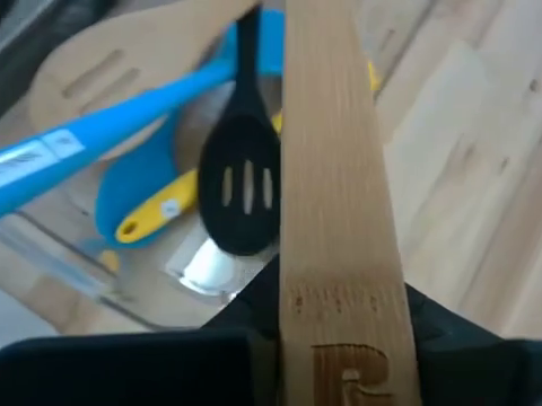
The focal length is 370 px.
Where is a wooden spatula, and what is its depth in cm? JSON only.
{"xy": [349, 351], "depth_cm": 6.2}
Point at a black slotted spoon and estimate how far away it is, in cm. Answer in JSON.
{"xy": [238, 170], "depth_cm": 22.0}
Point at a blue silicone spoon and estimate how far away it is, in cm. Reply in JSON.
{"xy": [143, 170], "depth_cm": 22.2}
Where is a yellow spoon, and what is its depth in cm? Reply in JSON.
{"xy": [171, 202], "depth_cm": 21.4}
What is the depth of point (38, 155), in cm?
12.9
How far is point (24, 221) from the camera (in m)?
0.228
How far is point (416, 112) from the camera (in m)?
0.273
